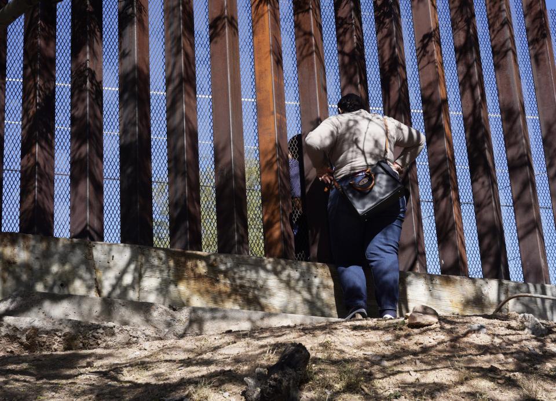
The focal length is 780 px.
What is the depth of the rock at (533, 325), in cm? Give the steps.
Endpoints: (520, 314), (543, 335)
Actual size ≈ 16.6 cm
Apparent size = √((543 − 520)² + (335 − 314)²) = 31 px
Depth = focal length × actual size ÷ apparent size = 780 × 16.6 ÷ 31 = 417.7 cm
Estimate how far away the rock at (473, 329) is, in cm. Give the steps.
Endpoints: (463, 332), (487, 331)
Actual size ≈ 12.0 cm
Apparent size = √((487 − 463)² + (332 − 331)²) = 24 px
Depth = focal length × actual size ÷ apparent size = 780 × 12.0 ÷ 24 = 390.0 cm
